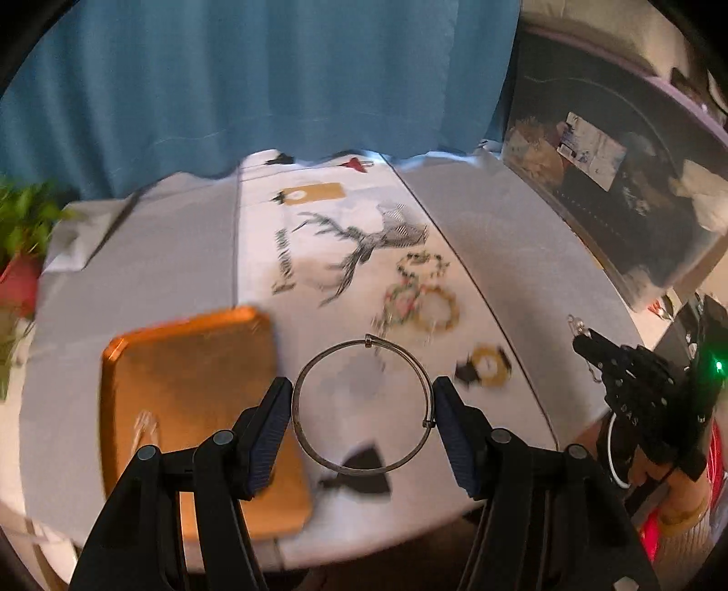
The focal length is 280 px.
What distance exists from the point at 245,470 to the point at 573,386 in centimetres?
39.3

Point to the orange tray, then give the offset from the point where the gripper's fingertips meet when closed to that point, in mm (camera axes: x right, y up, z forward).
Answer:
(182, 378), offset (-205, -45, 136)

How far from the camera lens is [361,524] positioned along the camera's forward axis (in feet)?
0.661

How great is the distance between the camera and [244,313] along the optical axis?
31.0cm

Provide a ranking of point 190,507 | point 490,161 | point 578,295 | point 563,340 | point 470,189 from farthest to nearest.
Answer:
point 490,161 → point 470,189 → point 578,295 → point 563,340 → point 190,507

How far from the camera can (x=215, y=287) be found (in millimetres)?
342

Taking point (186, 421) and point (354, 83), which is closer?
point (186, 421)

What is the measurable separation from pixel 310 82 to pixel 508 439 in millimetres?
551

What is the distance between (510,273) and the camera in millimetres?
393

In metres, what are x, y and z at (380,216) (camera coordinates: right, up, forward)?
(0.030, 0.152, 0.445)

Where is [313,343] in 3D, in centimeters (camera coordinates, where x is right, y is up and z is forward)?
(-5.4, -3.8, 30.7)

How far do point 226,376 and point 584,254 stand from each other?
66.2 centimetres

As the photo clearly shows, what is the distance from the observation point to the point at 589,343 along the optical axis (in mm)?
190

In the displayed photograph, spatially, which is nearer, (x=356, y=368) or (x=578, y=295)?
(x=356, y=368)

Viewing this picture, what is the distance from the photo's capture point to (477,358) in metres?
0.309

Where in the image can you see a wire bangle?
[362,406]

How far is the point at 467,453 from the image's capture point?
0.245ft

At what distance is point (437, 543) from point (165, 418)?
310 mm

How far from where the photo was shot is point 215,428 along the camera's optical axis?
24.1 cm
